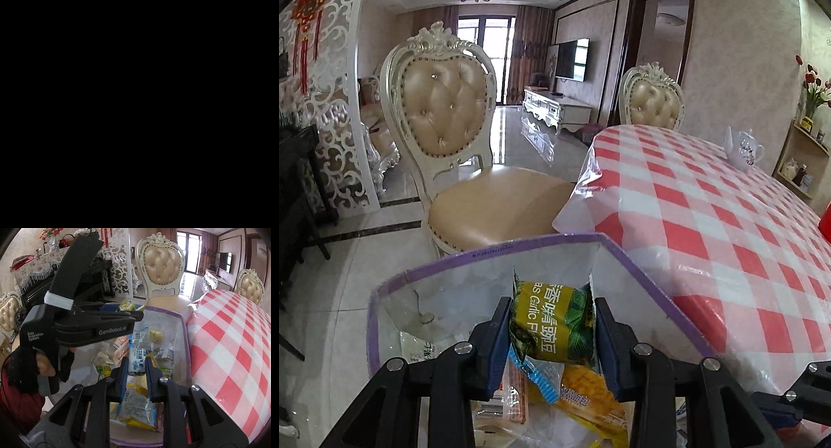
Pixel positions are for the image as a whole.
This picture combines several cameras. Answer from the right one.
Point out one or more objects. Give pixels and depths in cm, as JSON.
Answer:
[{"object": "green-yellow snack packet", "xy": [552, 319], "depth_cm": 9.5}]

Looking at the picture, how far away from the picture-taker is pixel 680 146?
64.6 centimetres

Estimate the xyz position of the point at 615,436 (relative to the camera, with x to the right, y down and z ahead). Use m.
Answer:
(0.053, 0.177, 0.135)

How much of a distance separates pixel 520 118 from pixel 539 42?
1.97m

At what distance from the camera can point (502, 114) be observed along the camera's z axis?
159.56 inches

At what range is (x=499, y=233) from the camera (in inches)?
24.67

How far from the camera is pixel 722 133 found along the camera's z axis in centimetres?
130.7

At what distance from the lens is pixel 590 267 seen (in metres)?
0.27

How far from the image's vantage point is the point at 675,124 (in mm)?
1312

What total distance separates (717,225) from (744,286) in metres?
0.12

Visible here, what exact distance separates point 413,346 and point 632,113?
1.40 metres

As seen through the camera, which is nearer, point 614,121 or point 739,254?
point 739,254

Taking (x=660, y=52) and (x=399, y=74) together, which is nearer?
(x=399, y=74)

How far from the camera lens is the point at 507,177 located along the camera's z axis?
0.88 m

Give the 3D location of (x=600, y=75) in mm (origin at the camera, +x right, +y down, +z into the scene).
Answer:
(584, -1954, 2630)

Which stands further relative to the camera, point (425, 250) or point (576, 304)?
point (425, 250)

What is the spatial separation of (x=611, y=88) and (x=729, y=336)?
2.93 meters

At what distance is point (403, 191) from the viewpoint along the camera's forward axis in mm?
1556
